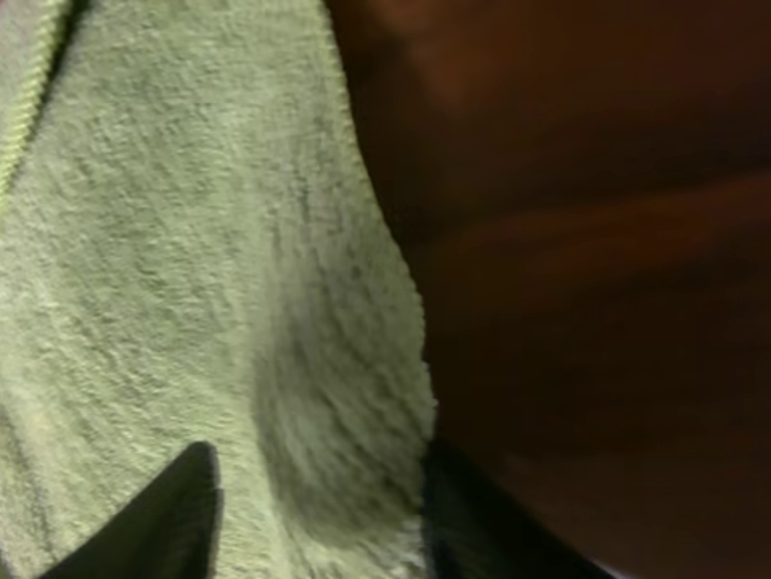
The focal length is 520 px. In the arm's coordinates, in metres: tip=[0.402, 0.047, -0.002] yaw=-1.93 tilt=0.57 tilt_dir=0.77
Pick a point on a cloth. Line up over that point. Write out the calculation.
Cloth: at (114, 217)
Spot straight below the gripper: (312, 477)
Error right in the picture: about -0.050 m
Error up in the picture: about 0.045 m
Picture right, in the arm's axes = (cos(yaw), sin(yaw)) = (cos(-1.93), sin(-1.93)) = (-0.352, -0.936)
Picture up, in the arm's axes = (-sin(yaw), cos(yaw)) = (0.936, -0.352)
Move = error right * picture right + error up * picture up = -0.050 * (-0.352, -0.936) + 0.045 * (0.936, -0.352) = (0.060, 0.031) m
New position = tip + move = (0.402, 0.047) + (0.060, 0.031) = (0.462, 0.078) m
Distance to move = sqrt(0.060^2 + 0.031^2) = 0.068 m
Lined up before the move (within 0.02 m)? 0.068 >= 0.02, so no
